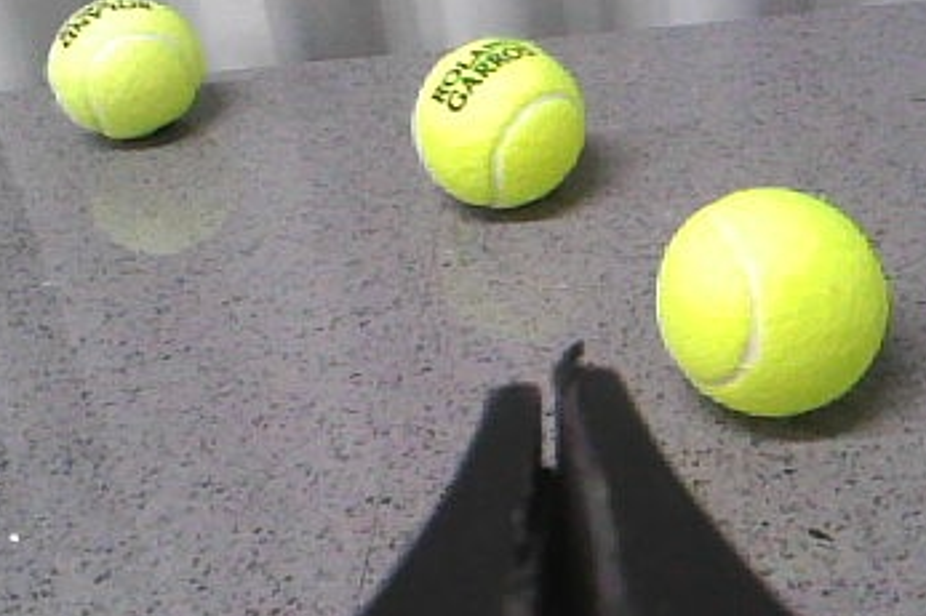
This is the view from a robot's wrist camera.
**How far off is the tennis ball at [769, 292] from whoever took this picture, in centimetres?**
36.3

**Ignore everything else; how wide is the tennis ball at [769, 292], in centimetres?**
6.6

